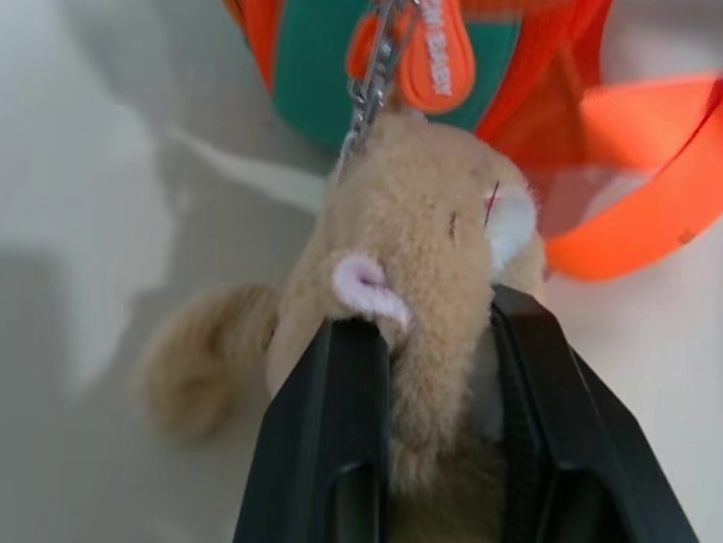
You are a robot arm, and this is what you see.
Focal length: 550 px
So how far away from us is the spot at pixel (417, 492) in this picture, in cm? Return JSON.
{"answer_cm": 6.9}

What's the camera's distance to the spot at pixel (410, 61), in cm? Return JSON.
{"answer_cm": 10.5}

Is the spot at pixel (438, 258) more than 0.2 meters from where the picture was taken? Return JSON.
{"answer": false}

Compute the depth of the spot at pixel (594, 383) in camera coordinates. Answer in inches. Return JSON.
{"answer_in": 2.8}

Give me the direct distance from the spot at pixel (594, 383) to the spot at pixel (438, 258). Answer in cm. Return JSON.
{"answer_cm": 2.7}

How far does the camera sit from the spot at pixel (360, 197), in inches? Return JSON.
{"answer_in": 3.6}

